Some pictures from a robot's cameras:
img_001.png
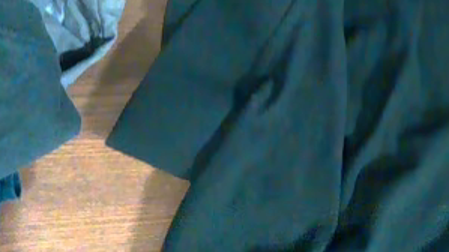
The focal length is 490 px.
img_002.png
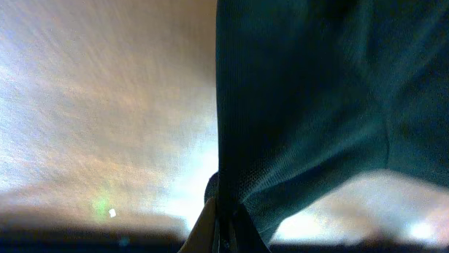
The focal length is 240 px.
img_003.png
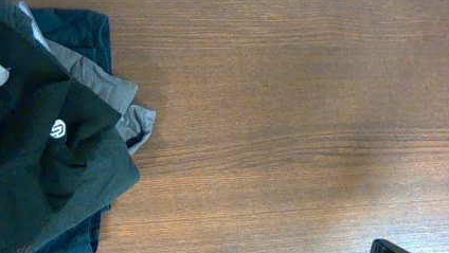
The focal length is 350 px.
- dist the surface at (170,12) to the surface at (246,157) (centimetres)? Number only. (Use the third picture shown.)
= 22.8
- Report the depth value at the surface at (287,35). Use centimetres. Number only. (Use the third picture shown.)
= 51.1
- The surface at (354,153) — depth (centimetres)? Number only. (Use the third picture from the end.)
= 34.4
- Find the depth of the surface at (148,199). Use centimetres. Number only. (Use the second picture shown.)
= 21.7
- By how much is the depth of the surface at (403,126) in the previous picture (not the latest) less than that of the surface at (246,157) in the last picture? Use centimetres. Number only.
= 21.0
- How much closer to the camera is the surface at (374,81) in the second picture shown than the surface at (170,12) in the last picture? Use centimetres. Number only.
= 26.8
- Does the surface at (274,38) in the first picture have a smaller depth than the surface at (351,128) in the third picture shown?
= Yes
